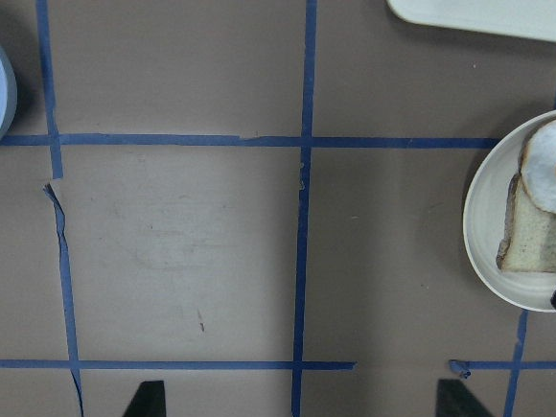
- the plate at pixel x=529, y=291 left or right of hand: Right.
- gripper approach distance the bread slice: 280mm.
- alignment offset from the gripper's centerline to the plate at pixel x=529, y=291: 259mm to the right, then 37mm down.
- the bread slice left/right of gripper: Right.
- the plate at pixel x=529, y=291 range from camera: 455mm.
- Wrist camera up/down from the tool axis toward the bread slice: Up.
